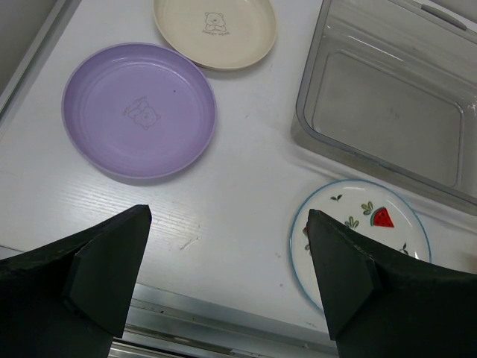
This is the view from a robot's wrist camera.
Would a 400 millimetres advance of the TCP along its approach vector fall short of the purple plate at [139, 110]? Reply YES or NO.
NO.

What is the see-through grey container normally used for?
It is normally used for holding or storing things.

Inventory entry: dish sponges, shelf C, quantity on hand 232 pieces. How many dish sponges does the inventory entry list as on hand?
The entry lists 232 pieces on hand.

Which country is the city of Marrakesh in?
Marrakesh is in Morocco.

Which way must you shift to be aligned with the purple plate at [139, 110]: left or right?
Left.

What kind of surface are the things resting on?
A smooth white surface

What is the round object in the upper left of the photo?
A purple plate

